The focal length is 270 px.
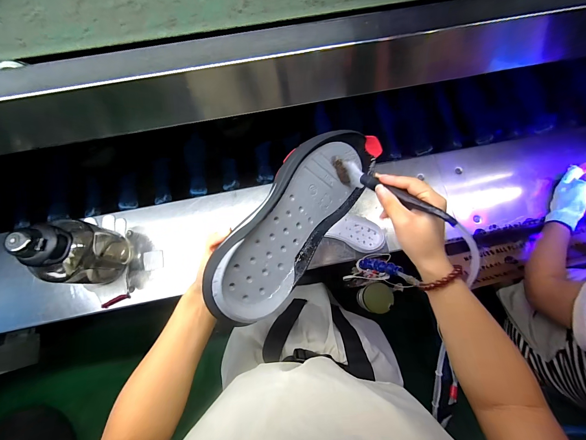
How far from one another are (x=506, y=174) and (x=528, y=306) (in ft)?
1.071

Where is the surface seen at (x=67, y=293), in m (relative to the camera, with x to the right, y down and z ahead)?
(-0.458, 0.149, 0.555)

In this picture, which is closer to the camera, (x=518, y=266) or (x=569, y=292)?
(x=569, y=292)

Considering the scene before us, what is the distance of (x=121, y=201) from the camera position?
2.137 ft

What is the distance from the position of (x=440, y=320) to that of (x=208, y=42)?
0.415 meters

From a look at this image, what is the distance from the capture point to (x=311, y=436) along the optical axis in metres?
0.191

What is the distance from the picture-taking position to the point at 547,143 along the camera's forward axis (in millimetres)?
700

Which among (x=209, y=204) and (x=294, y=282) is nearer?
(x=294, y=282)

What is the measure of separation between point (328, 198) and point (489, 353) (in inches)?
9.70

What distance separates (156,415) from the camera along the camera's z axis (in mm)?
278

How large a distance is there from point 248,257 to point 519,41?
871 millimetres

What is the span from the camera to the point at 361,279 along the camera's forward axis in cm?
68.2

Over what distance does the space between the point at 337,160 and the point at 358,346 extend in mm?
277

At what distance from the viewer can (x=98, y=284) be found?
1.845 feet

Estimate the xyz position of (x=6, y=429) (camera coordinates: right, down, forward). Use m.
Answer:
(-0.830, 0.606, 0.789)

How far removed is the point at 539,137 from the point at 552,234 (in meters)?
0.277

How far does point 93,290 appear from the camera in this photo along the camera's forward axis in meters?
0.559

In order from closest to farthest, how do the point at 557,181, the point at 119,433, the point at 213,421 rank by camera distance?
the point at 213,421
the point at 119,433
the point at 557,181

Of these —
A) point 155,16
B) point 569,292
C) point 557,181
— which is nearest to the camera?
point 155,16

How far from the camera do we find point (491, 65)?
2.374 feet

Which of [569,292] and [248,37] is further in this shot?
[569,292]

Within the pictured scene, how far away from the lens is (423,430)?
0.702 ft

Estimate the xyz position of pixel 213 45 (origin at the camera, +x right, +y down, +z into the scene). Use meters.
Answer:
(-0.088, -0.193, 0.303)
